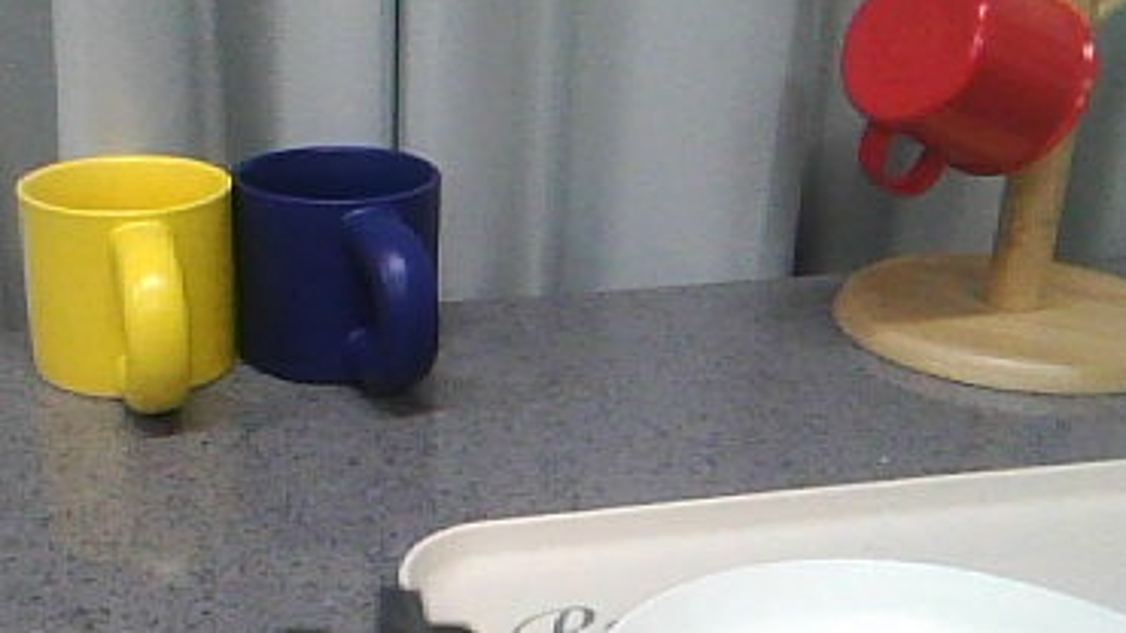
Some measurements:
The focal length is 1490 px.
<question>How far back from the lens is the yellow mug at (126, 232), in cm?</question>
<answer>The camera is 57.9 cm from the yellow mug at (126, 232).</answer>
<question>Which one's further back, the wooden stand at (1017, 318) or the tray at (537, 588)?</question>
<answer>That would be the wooden stand.</answer>
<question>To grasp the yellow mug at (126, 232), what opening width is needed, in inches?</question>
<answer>roughly 3.3 in</answer>
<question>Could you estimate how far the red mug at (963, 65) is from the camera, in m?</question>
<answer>0.554 m, roughly.</answer>
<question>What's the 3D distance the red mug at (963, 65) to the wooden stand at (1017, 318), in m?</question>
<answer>It comes to 0.153 m.</answer>
